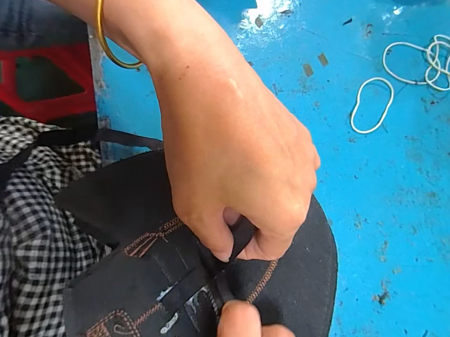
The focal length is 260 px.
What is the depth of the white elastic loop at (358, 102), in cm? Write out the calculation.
Edges: (380, 76), (362, 135)
Actual size ≈ 6.4 cm
Size in the image = √((380 − 362)² + (135 − 76)²) = 62 px
Depth = focal length × actual size ÷ size in the image = 260 × 6.4 ÷ 62 = 26.8 cm
